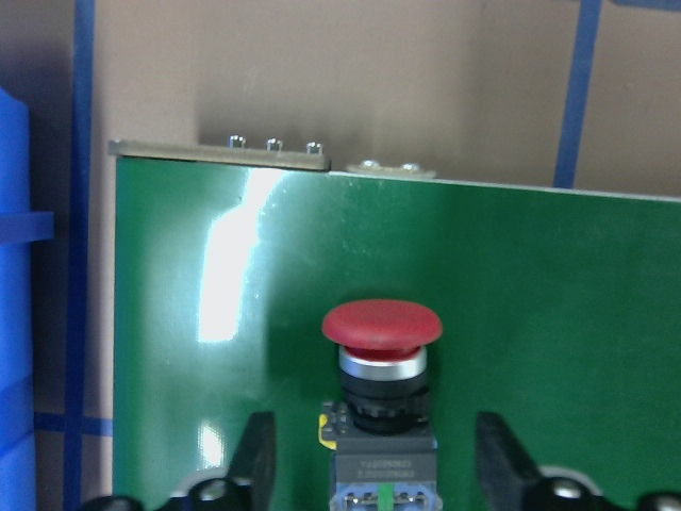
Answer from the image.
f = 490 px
* **the spot at (296,439) depth from viewpoint (inches):** 7.6
* **the spot at (582,151) observed depth (inches):** 9.5
* **depth of the spot at (59,93) (inches):** 9.5
* **the spot at (590,186)–the spot at (215,136) distance (inches):** 7.4
